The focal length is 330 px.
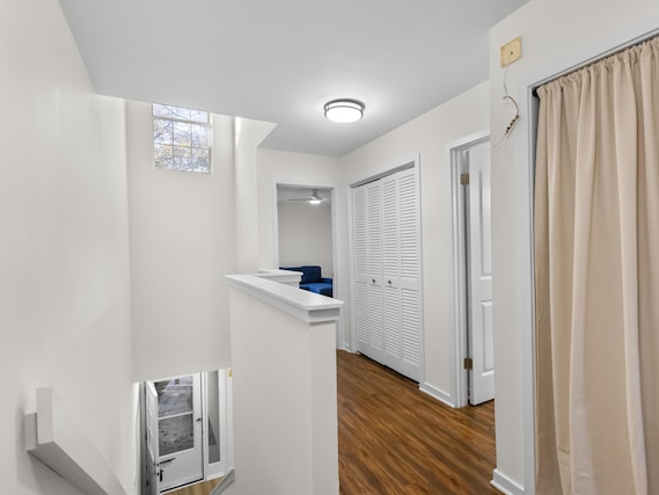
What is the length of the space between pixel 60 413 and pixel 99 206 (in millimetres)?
1629

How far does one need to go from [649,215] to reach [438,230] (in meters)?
1.66

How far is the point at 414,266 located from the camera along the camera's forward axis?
3134 mm

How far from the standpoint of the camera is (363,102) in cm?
264

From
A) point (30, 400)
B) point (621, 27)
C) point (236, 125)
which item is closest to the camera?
point (30, 400)

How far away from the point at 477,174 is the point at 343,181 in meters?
1.84

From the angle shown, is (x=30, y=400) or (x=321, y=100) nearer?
(x=30, y=400)

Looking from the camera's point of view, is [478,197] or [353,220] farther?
[353,220]

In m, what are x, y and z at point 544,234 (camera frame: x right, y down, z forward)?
(1.00, -0.06, 1.51)

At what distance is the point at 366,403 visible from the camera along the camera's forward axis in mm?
2762

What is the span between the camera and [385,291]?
3.56m

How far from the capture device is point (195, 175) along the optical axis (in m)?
4.55

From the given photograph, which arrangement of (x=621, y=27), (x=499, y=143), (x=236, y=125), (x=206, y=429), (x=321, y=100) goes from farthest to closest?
(x=206, y=429) > (x=236, y=125) > (x=321, y=100) > (x=499, y=143) > (x=621, y=27)

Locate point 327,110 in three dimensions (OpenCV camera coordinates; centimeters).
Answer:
(-2, -111, 266)

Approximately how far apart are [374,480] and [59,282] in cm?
193

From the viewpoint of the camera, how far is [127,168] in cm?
413

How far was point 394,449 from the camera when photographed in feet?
7.04

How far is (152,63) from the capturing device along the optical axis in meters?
2.04

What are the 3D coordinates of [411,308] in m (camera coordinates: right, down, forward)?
(0.80, 0.59, 3.17)

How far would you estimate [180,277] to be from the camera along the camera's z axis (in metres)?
4.46

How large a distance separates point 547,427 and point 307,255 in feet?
18.9

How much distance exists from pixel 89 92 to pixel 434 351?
320 cm
